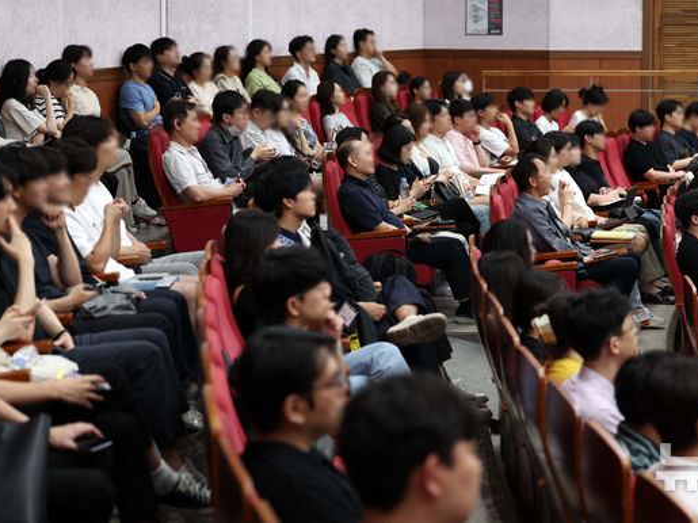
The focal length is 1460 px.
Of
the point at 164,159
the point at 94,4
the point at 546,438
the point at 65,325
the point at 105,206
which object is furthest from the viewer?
the point at 94,4

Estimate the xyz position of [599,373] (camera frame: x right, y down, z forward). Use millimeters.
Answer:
(610, 272, 3524)

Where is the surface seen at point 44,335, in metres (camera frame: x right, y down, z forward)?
(-0.85, 0.21, 4.10)

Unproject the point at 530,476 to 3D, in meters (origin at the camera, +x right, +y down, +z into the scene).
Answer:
(0.50, 0.59, 3.98)

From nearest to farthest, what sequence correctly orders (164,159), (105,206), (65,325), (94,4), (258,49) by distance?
(65,325), (105,206), (164,159), (94,4), (258,49)

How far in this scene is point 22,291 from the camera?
395 cm

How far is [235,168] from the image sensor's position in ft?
24.2

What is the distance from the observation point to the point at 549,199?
7.24 m

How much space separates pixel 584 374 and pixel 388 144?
12.8ft

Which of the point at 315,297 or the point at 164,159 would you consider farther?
the point at 164,159

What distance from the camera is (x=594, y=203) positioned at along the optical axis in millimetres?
7932

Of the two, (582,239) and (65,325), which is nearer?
(65,325)

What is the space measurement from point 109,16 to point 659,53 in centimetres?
678

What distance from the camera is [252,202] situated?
17.7 feet

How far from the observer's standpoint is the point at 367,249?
20.5ft

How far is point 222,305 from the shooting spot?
3959 millimetres

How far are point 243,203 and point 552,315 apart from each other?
3248 mm

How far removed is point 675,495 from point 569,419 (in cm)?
50

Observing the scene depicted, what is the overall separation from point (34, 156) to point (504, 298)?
1.59m

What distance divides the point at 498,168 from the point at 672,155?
1.42 metres

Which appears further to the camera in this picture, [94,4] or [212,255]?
[94,4]

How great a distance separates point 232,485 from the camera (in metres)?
2.32

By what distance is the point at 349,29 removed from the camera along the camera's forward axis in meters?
12.7
